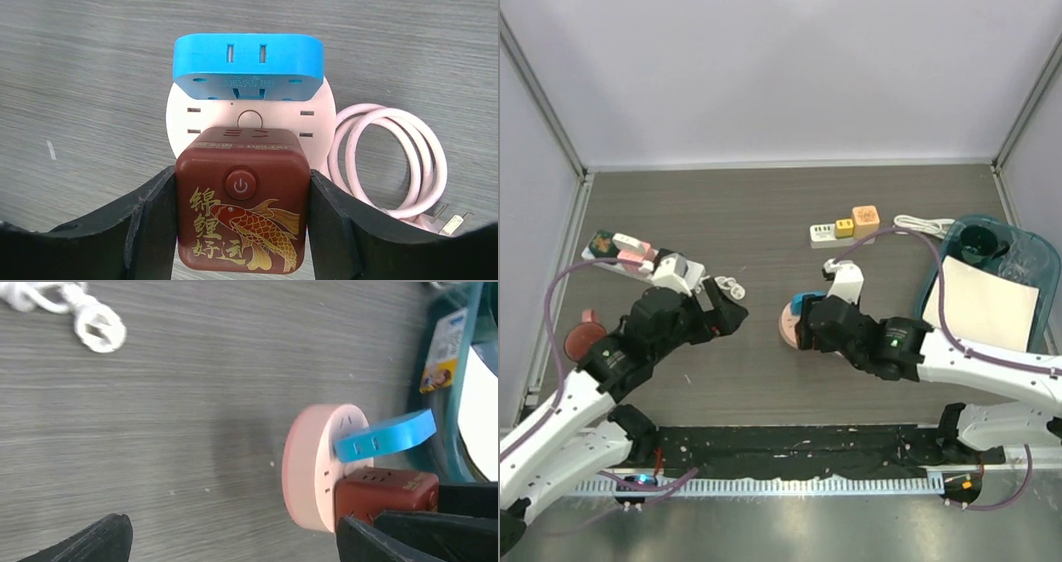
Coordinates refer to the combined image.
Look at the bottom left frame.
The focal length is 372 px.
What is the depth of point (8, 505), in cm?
24.3
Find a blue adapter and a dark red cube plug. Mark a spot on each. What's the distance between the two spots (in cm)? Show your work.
Blue adapter: pixel (382, 435), depth: about 22.5 cm
Dark red cube plug: pixel (386, 497), depth: about 24.0 cm
Gap in the image plane: about 4.0 cm
Depth gap = 24.0 - 22.5 = 1.5 cm
Distance = sqrt(gap in the image plane^2 + depth gap^2) = sqrt(4.0^2 + 1.5^2) = 4.3 cm
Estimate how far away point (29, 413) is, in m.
0.25
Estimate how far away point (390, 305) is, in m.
0.51
